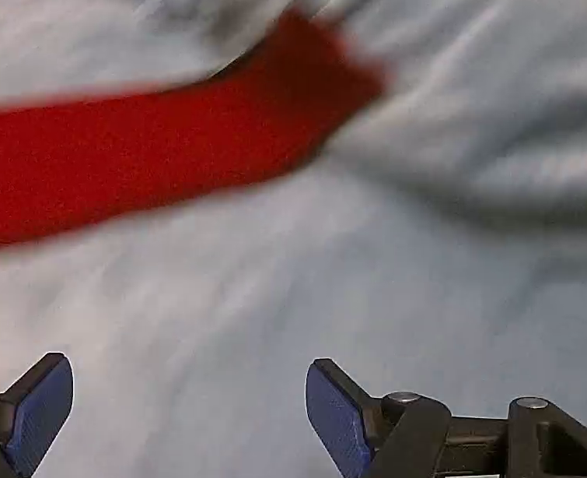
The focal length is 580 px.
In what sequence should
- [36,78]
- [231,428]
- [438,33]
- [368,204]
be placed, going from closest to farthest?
[231,428]
[438,33]
[368,204]
[36,78]

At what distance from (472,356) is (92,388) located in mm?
192

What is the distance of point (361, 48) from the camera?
318 millimetres

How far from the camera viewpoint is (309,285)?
311 mm

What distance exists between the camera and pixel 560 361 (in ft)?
0.935

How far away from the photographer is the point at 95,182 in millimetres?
343

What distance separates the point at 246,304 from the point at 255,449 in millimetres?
79

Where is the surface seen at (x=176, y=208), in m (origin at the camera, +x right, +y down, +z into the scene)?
(-0.070, -0.019, 0.347)

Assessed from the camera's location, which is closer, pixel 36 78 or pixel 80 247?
pixel 80 247

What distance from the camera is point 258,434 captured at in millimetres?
260

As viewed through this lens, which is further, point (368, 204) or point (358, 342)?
point (368, 204)

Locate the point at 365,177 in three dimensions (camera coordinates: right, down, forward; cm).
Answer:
(4.5, -3.8, 36.0)

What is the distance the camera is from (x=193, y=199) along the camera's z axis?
13.85 inches

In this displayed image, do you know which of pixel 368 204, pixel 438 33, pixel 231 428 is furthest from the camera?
pixel 368 204

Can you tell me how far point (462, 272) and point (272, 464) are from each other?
14.8cm

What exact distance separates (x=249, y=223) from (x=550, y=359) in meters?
0.186

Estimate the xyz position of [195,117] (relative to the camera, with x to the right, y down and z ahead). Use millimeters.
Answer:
(-63, -80, 377)

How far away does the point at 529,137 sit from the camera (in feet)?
0.956

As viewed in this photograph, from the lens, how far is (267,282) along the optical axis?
12.29 inches

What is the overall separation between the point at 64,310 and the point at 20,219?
0.070m

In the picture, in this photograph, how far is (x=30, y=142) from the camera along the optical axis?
1.207ft

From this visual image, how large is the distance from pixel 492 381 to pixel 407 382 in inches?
1.77

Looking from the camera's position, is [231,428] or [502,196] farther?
[502,196]
